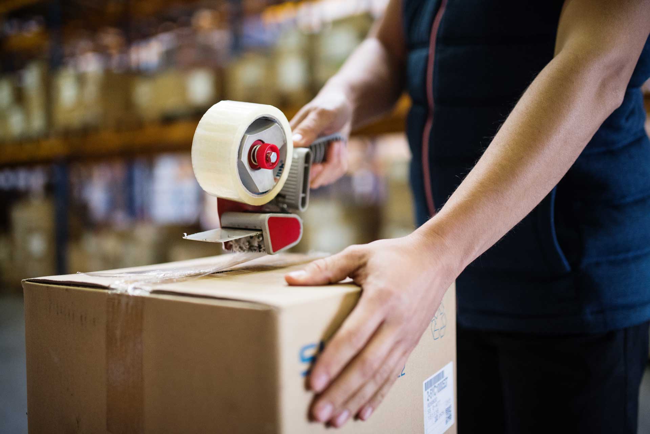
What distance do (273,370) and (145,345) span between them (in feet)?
0.59

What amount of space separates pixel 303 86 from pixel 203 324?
1872 mm

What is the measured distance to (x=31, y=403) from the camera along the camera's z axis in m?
0.63

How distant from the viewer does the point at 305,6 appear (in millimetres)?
3297

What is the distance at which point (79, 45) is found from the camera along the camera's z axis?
4.64m

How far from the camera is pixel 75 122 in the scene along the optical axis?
310 centimetres

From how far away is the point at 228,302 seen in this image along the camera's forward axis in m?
0.46

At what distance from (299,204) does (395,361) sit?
13.4 inches

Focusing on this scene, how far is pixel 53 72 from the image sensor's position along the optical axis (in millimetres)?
3361

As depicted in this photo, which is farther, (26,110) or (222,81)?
(26,110)

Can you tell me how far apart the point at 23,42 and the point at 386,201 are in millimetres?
3679

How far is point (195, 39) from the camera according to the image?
3553 millimetres

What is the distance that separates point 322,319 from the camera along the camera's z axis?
1.50 feet

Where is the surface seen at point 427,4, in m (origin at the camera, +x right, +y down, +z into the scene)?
(0.19, -0.40, 0.89)

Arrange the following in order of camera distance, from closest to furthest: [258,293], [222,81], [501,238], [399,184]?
[258,293], [501,238], [399,184], [222,81]

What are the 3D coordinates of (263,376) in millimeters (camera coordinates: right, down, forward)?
(-55, 142, 423)

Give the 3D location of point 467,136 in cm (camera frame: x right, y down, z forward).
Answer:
(25, -14, 82)

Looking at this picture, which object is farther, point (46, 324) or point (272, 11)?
point (272, 11)

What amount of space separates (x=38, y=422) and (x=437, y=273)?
552 millimetres

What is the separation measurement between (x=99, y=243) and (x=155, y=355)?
313cm

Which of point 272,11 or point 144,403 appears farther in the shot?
point 272,11

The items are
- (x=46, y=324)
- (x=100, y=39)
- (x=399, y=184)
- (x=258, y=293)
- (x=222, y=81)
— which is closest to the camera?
(x=258, y=293)

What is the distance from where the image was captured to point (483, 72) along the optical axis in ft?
2.61
